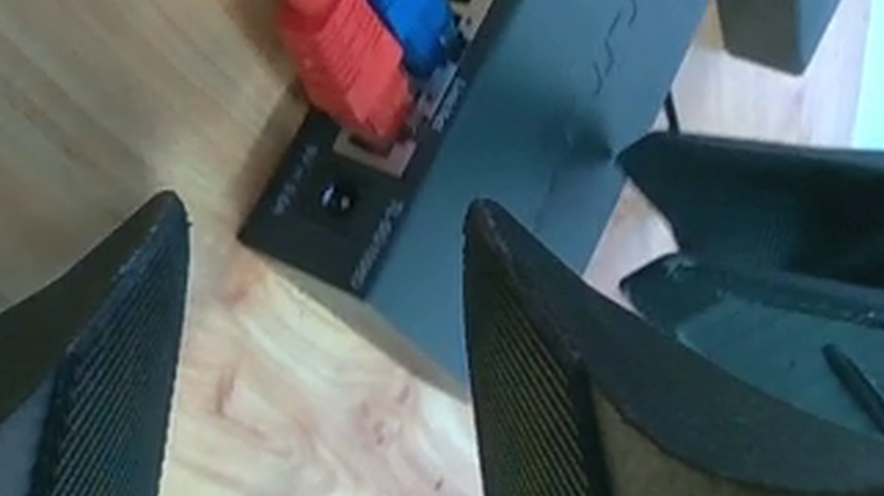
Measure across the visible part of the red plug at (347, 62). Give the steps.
Physical span: about 1.4 cm
Edge pixels: (307, 91), (388, 34)
Apparent span = sqrt((388 - 307)^2 + (91 - 34)^2) = 99 px
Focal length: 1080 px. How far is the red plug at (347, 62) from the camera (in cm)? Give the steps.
Distance = focal length * physical span / apparent span = 1080 * 1.4 / 99 = 15.3 cm
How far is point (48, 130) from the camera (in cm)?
13.1
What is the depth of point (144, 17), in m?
0.139
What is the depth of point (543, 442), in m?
0.098
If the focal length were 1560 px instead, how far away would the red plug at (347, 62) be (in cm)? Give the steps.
Distance = focal length * physical span / apparent span = 1560 * 1.4 / 99 = 22.1 cm
